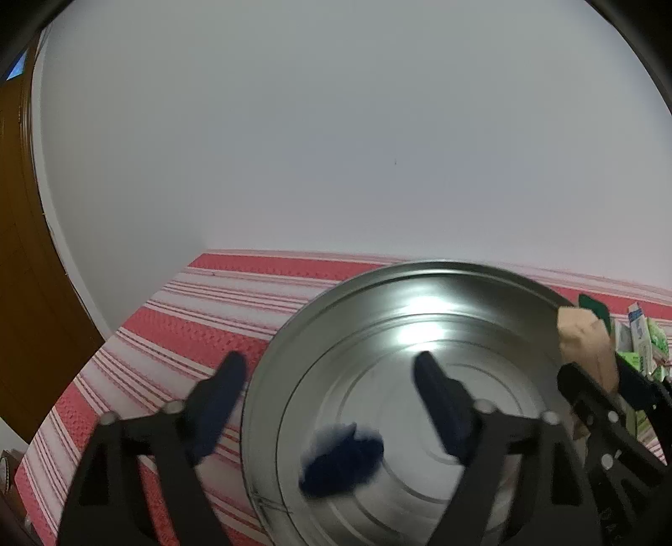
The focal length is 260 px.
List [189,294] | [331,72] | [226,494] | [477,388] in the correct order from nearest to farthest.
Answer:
1. [226,494]
2. [477,388]
3. [331,72]
4. [189,294]

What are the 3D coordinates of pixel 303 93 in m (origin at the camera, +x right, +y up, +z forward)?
(-0.035, 0.240, 0.260)

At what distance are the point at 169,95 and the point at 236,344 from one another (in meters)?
0.414

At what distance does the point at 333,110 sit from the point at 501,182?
0.229 metres

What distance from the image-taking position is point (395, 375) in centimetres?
20.5

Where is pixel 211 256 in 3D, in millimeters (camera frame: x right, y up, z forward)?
(-217, 51, 434)

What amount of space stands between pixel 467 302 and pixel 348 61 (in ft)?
0.988

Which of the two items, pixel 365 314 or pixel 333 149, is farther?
pixel 333 149

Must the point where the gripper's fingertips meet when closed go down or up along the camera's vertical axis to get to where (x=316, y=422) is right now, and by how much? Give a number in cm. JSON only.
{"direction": "down", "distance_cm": 6.7}

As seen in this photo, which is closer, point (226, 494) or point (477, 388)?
point (226, 494)

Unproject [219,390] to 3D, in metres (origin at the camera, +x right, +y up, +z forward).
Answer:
(-0.039, -0.037, 0.079)

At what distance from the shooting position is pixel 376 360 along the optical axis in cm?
21.6

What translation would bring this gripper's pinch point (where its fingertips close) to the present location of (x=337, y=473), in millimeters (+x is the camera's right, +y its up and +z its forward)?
(4, -90, 8)

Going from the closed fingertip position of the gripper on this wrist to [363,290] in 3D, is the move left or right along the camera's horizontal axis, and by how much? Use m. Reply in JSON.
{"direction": "right", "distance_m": 0.028}

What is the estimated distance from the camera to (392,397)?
189 mm

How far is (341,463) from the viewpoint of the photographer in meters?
0.145

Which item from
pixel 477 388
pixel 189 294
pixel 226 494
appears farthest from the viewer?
pixel 189 294

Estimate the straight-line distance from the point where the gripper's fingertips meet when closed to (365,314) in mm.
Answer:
99

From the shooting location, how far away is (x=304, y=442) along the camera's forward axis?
16.1 centimetres

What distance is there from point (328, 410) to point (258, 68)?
40.0cm

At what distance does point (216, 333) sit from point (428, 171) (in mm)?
316

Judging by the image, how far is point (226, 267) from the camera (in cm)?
39.2

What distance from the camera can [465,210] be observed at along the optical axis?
29.6cm

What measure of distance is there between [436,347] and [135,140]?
0.599m

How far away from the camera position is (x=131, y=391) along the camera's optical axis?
197 millimetres

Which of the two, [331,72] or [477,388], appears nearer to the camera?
[477,388]

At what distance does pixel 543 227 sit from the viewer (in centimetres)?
26.9
